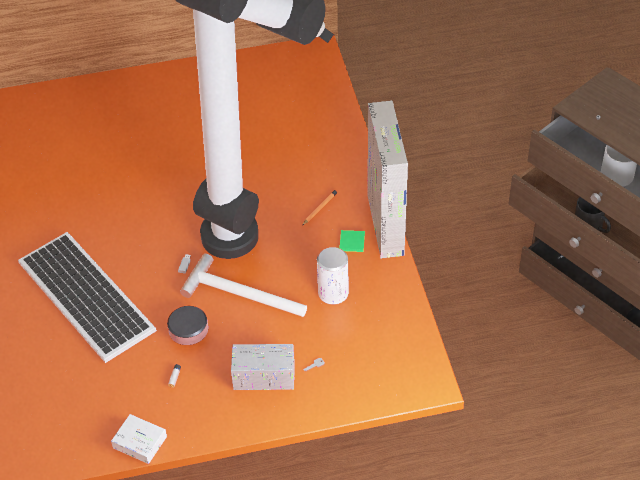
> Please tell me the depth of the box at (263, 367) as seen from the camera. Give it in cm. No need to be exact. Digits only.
257
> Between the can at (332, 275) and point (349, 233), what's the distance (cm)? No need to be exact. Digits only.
22
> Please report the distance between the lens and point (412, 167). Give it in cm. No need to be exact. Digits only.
417
